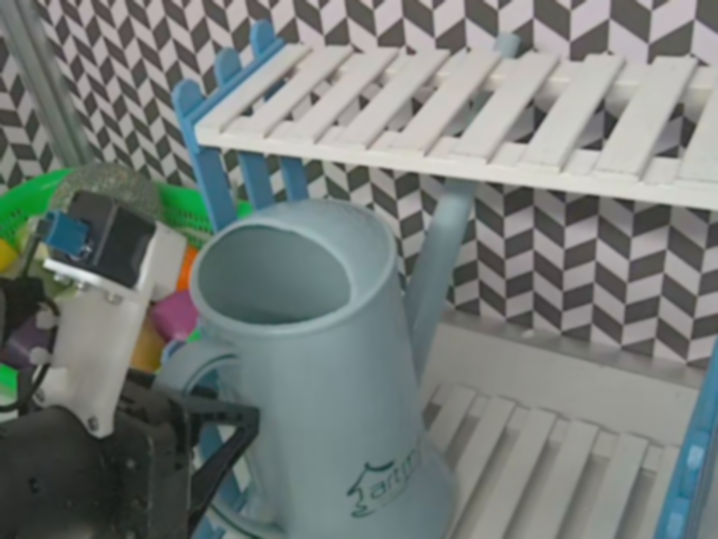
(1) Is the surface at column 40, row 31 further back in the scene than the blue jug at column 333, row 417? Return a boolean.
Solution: true
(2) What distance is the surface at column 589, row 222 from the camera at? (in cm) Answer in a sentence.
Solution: In this image, the depth of the surface at column 589, row 222 is roughly 59.8 cm.
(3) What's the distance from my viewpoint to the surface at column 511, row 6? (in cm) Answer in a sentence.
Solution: In camera coordinates, the surface at column 511, row 6 has a depth of 53.2 cm.
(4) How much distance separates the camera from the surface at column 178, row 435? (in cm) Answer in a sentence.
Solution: The z-distance from the camera to the surface at column 178, row 435 is 31.3 cm.
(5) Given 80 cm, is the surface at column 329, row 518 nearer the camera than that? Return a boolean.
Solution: true
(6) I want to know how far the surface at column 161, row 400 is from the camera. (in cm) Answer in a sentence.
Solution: The camera is separated from the surface at column 161, row 400 by 31.9 cm.
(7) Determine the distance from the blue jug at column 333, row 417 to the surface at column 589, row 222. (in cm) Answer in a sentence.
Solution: Going straight from the blue jug at column 333, row 417 to the surface at column 589, row 222 covers 30.8 cm.
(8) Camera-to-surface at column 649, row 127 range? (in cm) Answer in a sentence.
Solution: The surface at column 649, row 127 sits 34.9 cm from the camera.
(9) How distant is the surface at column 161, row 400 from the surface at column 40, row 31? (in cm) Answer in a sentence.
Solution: Measured in 3D, the distance from the surface at column 40, row 31 to the surface at column 161, row 400 is 56.4 cm.
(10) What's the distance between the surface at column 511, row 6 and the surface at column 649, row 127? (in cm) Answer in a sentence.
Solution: The Euclidean distance from the surface at column 511, row 6 to the surface at column 649, row 127 measures 21.4 cm.
